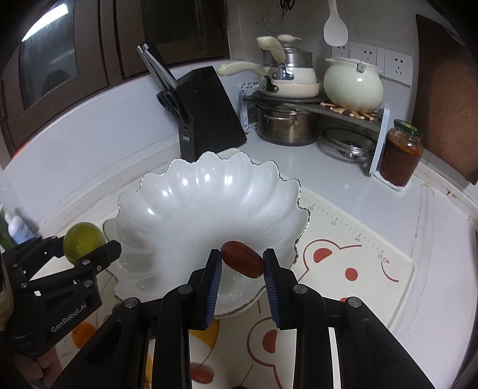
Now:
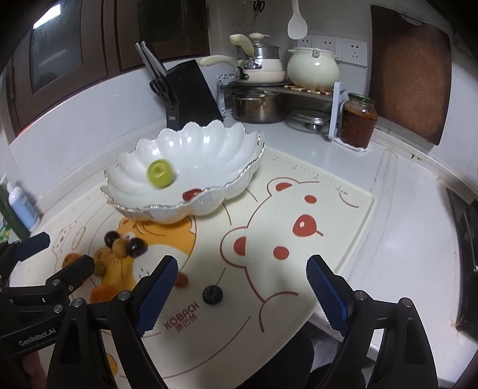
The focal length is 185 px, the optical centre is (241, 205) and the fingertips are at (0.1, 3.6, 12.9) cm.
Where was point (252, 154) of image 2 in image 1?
[291, 212]
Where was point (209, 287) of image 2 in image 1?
[233, 387]
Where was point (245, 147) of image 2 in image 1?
[279, 197]
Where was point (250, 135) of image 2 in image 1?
[287, 183]
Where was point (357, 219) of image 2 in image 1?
[396, 297]
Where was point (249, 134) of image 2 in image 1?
[285, 181]
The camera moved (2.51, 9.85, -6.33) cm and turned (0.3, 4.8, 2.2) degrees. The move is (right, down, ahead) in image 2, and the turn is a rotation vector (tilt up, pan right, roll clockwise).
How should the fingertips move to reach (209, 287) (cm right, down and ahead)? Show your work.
Match in image 1: (233, 387)
Lens distortion: too large to triangulate
Estimated depth ≈ 17.4 cm
Right of the camera ≈ -3.3 cm
Down from the camera ≈ 8.3 cm
From the fingertips = (right, down, depth) − fingertips = (-3.3, 8.3, 17.4) − (0.1, 3.6, 12.9) = (-3.4, 4.7, 4.5) cm
Would closing now pinch that exact spot? no
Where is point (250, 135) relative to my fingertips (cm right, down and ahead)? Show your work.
Match in image 1: (287, 183)
Lens distortion: too large to triangulate
Estimated depth ≈ 32.4 cm
Right of the camera ≈ 1.7 cm
Down from the camera ≈ -13.0 cm
From the fingertips = (right, down, depth) − fingertips = (1.7, -13.0, 32.4) − (0.1, 3.6, 12.9) = (1.6, -16.6, 19.5) cm
Would closing now pinch that exact spot? no
